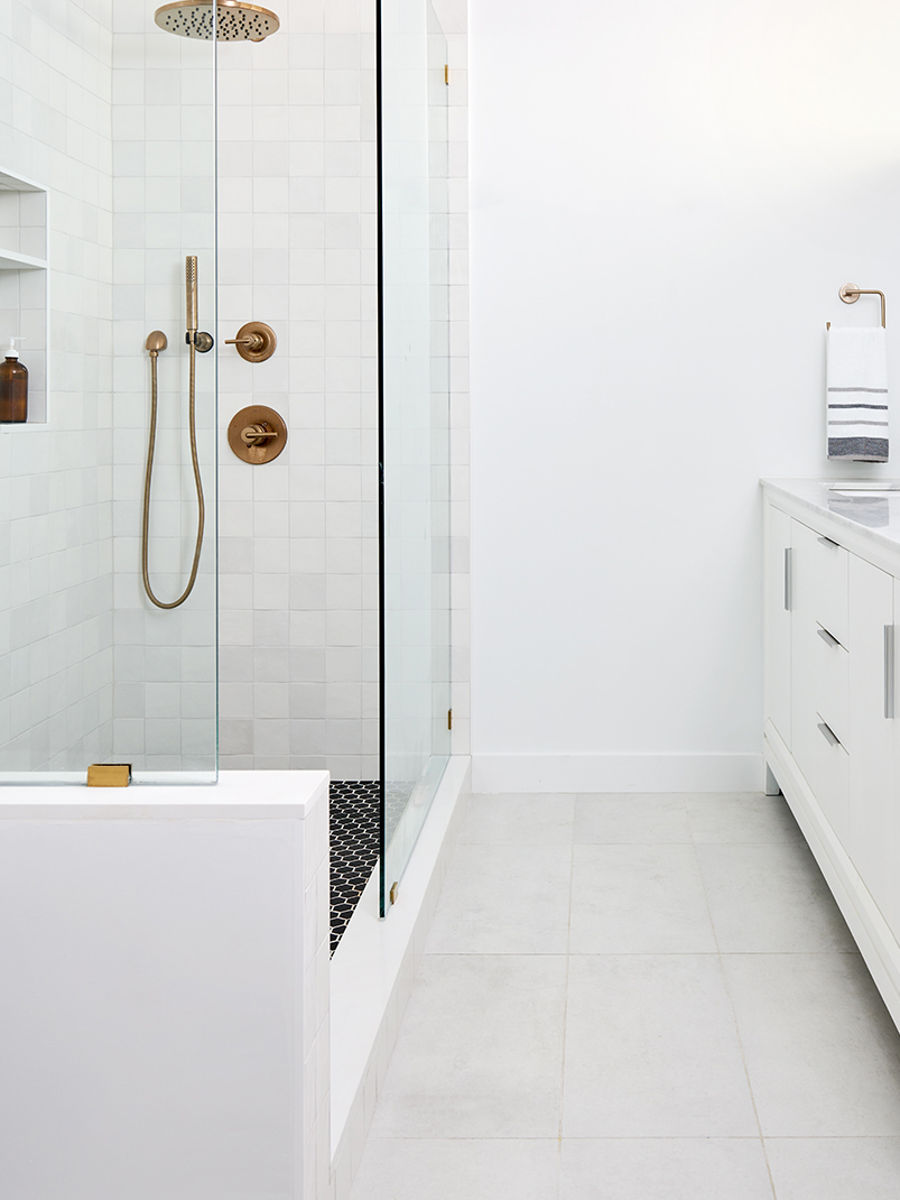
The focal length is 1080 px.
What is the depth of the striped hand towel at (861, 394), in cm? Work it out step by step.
Edges: (857, 327), (857, 460)
True size: about 37.2 cm
Size in pixels = 460 - 327 = 133 px
Distance = focal length * true size / size in pixels = 1080 * 37.2 / 133 = 302.1 cm
